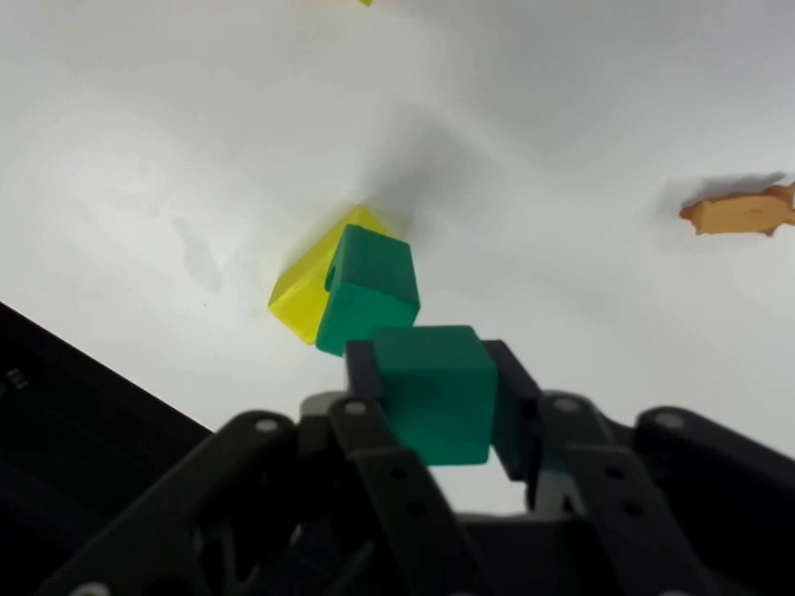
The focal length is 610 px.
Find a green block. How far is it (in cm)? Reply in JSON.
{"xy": [436, 367], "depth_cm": 14.9}
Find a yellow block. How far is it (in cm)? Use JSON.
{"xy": [301, 296], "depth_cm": 27.4}
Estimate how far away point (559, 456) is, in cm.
10.5
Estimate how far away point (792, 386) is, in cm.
31.0
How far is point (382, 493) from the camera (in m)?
0.09
